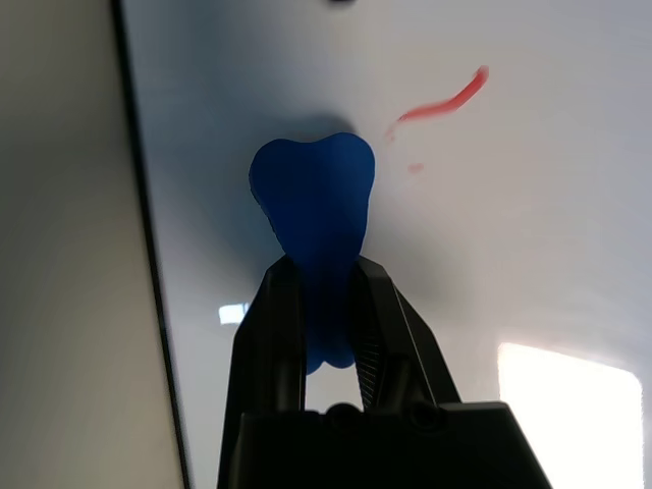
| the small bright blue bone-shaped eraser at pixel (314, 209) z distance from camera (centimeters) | 12.2 |
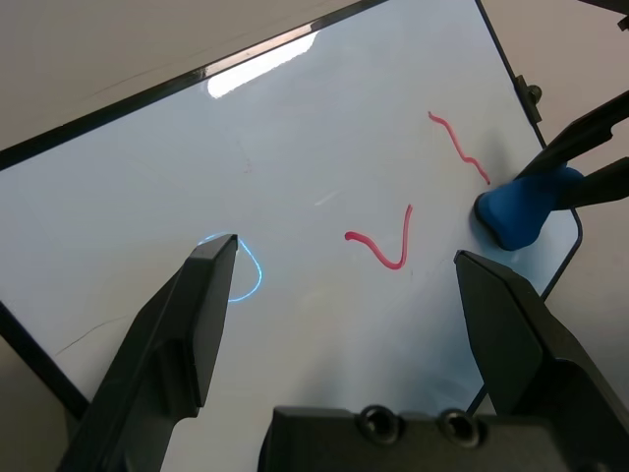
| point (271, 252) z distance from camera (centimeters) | 16.5 |
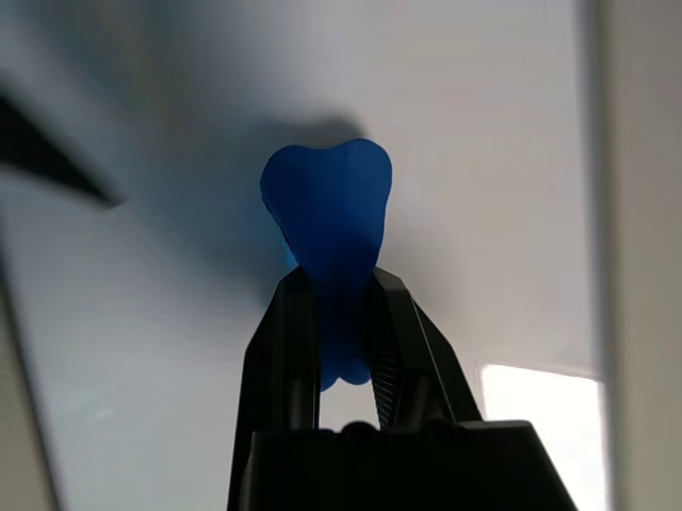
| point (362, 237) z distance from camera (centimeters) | 12.9 |
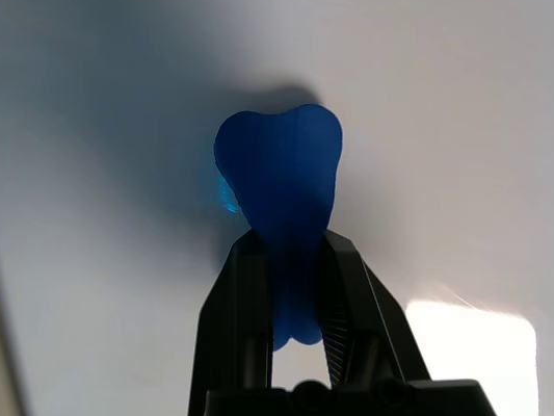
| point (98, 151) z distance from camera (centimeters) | 14.3 |
